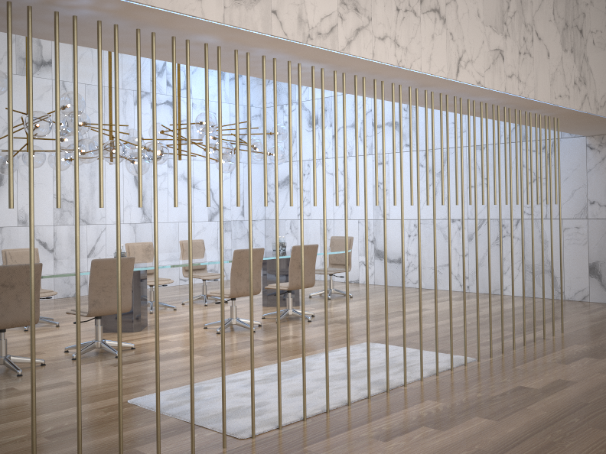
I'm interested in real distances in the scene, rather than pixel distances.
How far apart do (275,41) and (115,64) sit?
1088 millimetres

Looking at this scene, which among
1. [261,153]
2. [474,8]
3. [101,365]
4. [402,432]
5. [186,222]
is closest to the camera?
[402,432]

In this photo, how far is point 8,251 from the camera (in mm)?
8740

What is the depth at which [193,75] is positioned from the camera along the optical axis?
44.7ft

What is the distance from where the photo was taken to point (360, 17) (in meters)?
4.68

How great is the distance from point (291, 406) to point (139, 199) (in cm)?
208

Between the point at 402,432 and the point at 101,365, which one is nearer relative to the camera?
the point at 402,432

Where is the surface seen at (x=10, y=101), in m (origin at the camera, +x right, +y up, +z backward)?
(-1.39, 0.60, -3.16)

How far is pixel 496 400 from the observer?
5.14m

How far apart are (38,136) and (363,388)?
165 inches

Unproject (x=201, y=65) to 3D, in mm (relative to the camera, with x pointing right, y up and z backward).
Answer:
(-733, 1170, -4850)

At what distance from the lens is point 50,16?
356cm

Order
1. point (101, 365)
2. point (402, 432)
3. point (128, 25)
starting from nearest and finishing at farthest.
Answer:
1. point (128, 25)
2. point (402, 432)
3. point (101, 365)

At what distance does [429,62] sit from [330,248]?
585 centimetres

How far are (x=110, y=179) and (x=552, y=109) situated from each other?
7.86 meters

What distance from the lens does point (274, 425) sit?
14.9 feet

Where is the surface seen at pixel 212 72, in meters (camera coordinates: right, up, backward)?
(-1.89, 3.21, -13.97)

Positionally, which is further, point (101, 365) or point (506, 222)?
point (506, 222)

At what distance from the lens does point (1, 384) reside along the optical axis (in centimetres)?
575

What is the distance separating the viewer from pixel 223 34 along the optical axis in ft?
13.2

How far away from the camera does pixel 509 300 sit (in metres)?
10.6

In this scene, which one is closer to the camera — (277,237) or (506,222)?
(277,237)

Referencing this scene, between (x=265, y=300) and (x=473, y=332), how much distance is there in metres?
3.42
